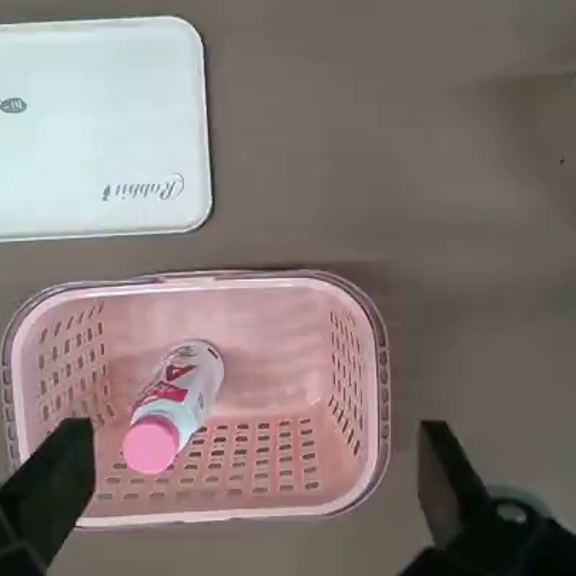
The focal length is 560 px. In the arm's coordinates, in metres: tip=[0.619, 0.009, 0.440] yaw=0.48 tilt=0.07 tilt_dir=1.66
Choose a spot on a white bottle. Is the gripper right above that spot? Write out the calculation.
White bottle: pixel (177, 398)
Where the gripper would land: (276, 272)
Offset right in the image ≈ -0.077 m
Offset up in the image ≈ -0.085 m
Image right, in the arm's axes = (cos(yaw), sin(yaw)) = (cos(0.48), sin(0.48)) = (0.887, 0.462)
Image up, in the arm's axes = (-sin(yaw), cos(yaw)) = (-0.462, 0.887)
Move = offset right * image right + offset up * image up = -0.077 * (0.887, 0.462) + (-0.085) * (-0.462, 0.887) = (-0.029, -0.111) m
Target = tip + move = (0.619, 0.009) + (-0.029, -0.111) = (0.590, -0.102) m
Length of the move = sqrt((-0.029)^2 + (-0.111)^2) = 0.115 m
Lined up (within 0.02 m)? 0.115 >= 0.02, so no
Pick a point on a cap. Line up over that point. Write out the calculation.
Cap: pixel (151, 439)
Where the gripper would land: (276, 272)
Offset right in the image ≈ -0.088 m
Offset up in the image ≈ -0.101 m
Image right, in the arm's axes = (cos(yaw), sin(yaw)) = (cos(0.48), sin(0.48)) = (0.887, 0.462)
Image up, in the arm's axes = (-sin(yaw), cos(yaw)) = (-0.462, 0.887)
Move = offset right * image right + offset up * image up = -0.088 * (0.887, 0.462) + (-0.101) * (-0.462, 0.887) = (-0.031, -0.130) m
Target = tip + move = (0.619, 0.009) + (-0.031, -0.130) = (0.588, -0.121) m
Length of the move = sqrt((-0.031)^2 + (-0.130)^2) = 0.134 m
Lined up before the move (within 0.02 m)? 0.134 >= 0.02, so no
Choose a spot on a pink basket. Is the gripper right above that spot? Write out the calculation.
Pink basket: pixel (294, 439)
Where the gripper would land: (276, 272)
Offset right in the image ≈ 0.018 m
Offset up in the image ≈ -0.162 m
Image right, in the arm's axes = (cos(yaw), sin(yaw)) = (cos(0.48), sin(0.48)) = (0.887, 0.462)
Image up, in the arm's axes = (-sin(yaw), cos(yaw)) = (-0.462, 0.887)
Move = offset right * image right + offset up * image up = 0.018 * (0.887, 0.462) + (-0.162) * (-0.462, 0.887) = (0.091, -0.135) m
Target = tip + move = (0.619, 0.009) + (0.091, -0.135) = (0.710, -0.126) m
Length of the move = sqrt(0.091^2 + (-0.135)^2) = 0.163 m
Lined up (within 0.02 m)? 0.163 >= 0.02, so no
